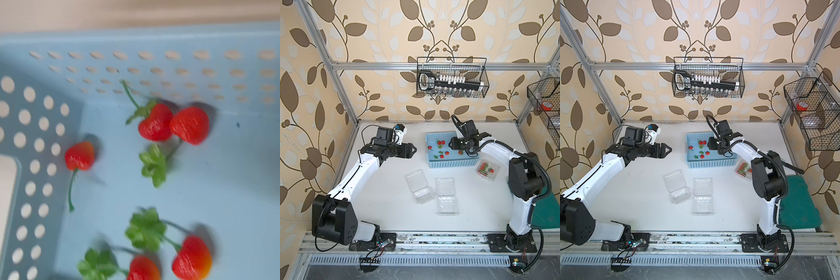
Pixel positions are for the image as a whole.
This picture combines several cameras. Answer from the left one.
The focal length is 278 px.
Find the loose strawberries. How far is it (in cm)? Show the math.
Location: (192, 260)
Edges: (177, 251), (211, 269)
Span in the image = √((211 − 177)² + (269 − 251)²) = 38 px
Physical span ≈ 2.4 cm
Distance from the camera = focal length × physical span / span in the image = 278 × 2.4 / 38 = 17.6 cm
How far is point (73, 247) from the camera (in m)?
0.22
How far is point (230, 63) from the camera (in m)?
0.14
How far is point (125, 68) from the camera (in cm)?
16.8
